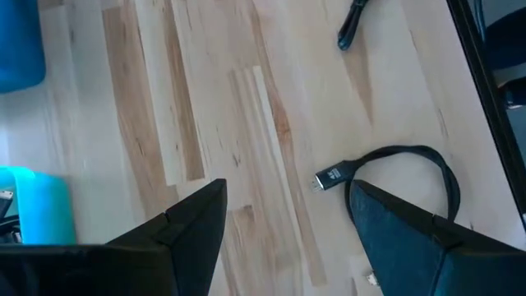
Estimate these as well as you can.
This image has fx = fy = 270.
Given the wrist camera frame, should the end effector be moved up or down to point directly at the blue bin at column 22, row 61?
up

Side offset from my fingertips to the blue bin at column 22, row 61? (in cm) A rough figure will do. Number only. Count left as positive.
+27

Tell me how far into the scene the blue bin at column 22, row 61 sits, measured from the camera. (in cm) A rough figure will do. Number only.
29

